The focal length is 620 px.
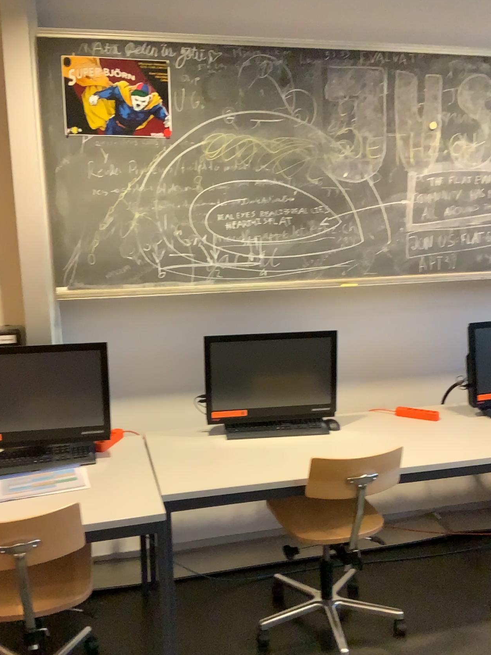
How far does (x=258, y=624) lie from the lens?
2.47m

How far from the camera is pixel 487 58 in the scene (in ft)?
9.48

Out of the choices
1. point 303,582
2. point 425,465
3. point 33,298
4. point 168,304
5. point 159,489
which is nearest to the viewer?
point 159,489

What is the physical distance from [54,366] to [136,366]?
60cm

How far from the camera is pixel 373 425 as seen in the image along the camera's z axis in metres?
2.76

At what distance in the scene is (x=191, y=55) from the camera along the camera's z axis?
2.55 meters

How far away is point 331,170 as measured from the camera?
277 centimetres

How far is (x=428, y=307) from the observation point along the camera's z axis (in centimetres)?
325

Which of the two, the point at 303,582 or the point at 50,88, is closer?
the point at 50,88

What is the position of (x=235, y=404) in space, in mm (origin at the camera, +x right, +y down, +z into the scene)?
(-43, 332, 2682)

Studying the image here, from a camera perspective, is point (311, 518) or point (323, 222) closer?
point (311, 518)

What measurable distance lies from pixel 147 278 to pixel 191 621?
1.43 m

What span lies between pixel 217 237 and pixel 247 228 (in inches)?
5.3

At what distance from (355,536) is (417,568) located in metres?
0.73

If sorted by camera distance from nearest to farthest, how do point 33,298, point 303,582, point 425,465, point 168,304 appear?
point 425,465 < point 33,298 < point 303,582 < point 168,304

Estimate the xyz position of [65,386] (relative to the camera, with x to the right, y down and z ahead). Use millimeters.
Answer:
(-691, 228, 2388)

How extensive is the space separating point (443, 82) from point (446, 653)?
2.39 metres

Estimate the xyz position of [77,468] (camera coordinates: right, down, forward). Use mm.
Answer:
(-625, 526, 2307)

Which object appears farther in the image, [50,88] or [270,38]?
[270,38]

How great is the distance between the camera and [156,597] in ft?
6.80

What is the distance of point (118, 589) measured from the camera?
279 centimetres

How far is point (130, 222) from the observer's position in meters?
2.59

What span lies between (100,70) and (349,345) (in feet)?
5.66
